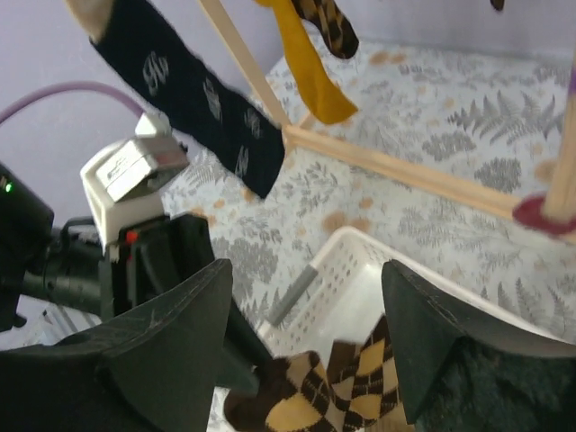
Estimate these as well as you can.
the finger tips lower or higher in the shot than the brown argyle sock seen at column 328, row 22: Lower
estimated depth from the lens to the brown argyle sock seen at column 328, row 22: 47.3 cm
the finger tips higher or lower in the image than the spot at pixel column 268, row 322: Higher
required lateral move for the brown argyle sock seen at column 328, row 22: Right
